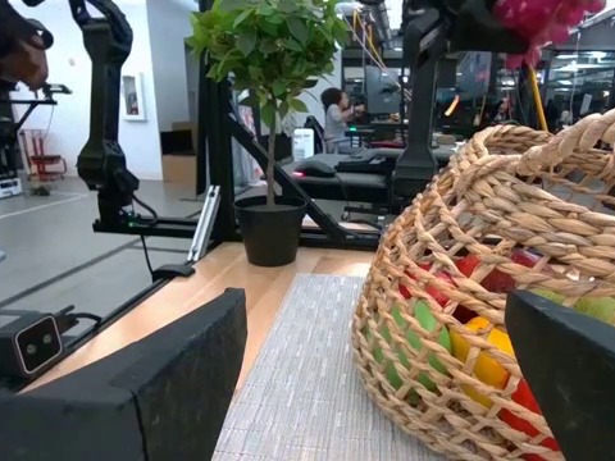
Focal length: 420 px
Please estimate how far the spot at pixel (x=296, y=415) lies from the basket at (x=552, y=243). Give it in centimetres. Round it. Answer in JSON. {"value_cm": 25}
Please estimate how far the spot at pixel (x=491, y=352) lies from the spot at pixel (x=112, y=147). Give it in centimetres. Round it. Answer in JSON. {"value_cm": 77}
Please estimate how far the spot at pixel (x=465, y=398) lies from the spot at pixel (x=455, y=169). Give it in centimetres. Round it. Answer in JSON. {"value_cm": 15}
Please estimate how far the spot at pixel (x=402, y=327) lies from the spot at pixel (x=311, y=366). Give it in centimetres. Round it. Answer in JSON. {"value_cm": 16}
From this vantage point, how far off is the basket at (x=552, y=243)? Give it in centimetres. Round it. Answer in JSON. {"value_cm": 21}
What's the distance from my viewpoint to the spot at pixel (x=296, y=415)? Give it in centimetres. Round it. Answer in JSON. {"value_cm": 36}
